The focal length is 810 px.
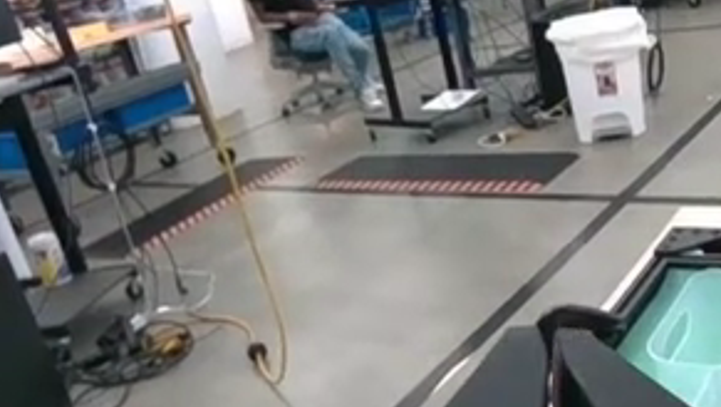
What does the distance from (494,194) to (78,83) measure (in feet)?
5.695

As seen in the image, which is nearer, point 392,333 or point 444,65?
point 392,333

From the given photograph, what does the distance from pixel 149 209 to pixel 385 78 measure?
4.962ft

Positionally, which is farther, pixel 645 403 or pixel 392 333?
pixel 392 333

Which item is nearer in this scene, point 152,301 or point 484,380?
point 484,380

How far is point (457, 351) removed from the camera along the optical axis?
2.417 meters

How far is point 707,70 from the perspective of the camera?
4682 millimetres

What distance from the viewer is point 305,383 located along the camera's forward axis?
247.9cm

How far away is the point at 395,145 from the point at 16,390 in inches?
106.75

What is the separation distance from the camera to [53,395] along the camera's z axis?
8.592ft

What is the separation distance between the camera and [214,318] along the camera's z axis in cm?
307.7

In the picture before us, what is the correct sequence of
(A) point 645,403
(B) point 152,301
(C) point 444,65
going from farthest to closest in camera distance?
(C) point 444,65 > (B) point 152,301 > (A) point 645,403

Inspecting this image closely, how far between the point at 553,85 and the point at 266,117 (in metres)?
2.229

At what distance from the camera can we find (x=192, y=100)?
16.883 feet

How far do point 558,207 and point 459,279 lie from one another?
2.161 ft

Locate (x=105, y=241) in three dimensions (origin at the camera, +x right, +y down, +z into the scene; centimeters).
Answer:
(-113.4, 17.8, 382.9)

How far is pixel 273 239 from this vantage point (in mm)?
3747

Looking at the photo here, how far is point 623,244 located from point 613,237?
9.3 cm

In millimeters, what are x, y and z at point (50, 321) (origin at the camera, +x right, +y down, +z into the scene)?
(-1111, 432, 3096)

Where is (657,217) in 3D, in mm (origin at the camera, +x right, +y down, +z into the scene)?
(1139, 52, 2947)

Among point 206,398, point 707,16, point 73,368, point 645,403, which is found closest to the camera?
point 645,403

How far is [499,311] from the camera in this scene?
2.581 m

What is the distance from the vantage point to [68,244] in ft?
11.393
